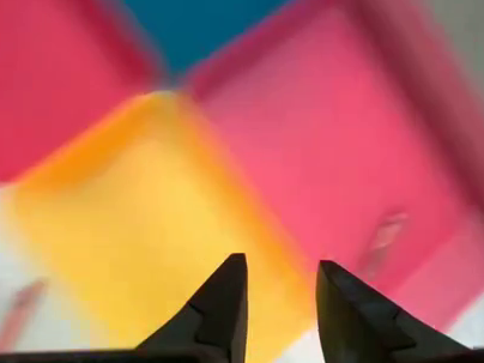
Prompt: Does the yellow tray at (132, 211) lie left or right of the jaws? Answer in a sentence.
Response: To center on the yellow tray at (132, 211), the arm must translate left.

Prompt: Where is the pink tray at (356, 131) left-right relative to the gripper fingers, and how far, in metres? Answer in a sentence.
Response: For the fingers to line up with the pink tray at (356, 131), the hand should shift 0.083 m to the right.

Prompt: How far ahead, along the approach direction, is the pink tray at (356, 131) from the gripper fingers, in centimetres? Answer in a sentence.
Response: Counting only the direction the gripper points, the pink tray at (356, 131) is ahead of the jaw tips by 24.5 cm.

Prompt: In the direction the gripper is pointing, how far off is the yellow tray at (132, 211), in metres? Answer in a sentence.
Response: Only counting the approach direction, the yellow tray at (132, 211) is forward of the fingertip plane by 0.187 m.

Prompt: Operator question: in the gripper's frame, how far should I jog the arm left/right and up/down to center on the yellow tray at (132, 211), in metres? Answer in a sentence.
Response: To line the gripper up with the yellow tray at (132, 211) in its own frame, it should move 0.101 m to the left and 0.051 m down.

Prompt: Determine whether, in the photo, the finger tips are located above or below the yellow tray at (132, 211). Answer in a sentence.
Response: In the photo, the finger tips are below the yellow tray at (132, 211).

